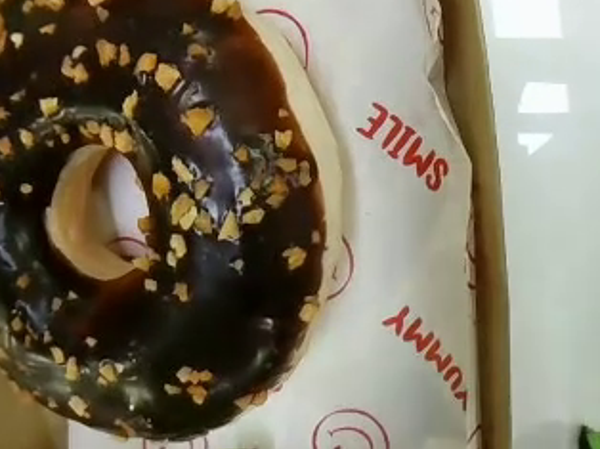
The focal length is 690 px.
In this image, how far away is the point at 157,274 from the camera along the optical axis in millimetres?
117

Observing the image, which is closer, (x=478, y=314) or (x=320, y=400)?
(x=478, y=314)

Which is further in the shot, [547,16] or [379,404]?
[379,404]

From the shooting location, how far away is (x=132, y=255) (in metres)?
0.146

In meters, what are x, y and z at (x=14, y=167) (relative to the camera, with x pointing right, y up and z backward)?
(-0.055, 0.011, -0.125)

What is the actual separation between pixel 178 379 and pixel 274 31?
6.5cm

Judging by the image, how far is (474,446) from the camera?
0.428 feet

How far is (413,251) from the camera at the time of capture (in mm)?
135

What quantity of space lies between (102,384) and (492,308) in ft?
0.238

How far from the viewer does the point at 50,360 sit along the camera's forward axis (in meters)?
0.126

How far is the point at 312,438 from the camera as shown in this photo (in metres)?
0.148

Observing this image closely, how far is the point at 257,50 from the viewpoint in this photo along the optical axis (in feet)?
0.367

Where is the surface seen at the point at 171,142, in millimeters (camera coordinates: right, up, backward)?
(-21, 13, -109)

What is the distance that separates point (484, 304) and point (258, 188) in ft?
0.150

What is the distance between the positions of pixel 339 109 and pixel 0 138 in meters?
0.064

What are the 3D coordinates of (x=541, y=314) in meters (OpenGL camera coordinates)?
(0.049, -0.018, -0.134)

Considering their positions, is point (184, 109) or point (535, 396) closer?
point (184, 109)

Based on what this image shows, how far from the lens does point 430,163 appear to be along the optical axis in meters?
0.129

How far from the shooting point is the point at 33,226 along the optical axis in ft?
0.427

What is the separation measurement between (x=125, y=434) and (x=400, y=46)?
9.2 cm

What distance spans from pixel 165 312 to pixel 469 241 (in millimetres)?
56
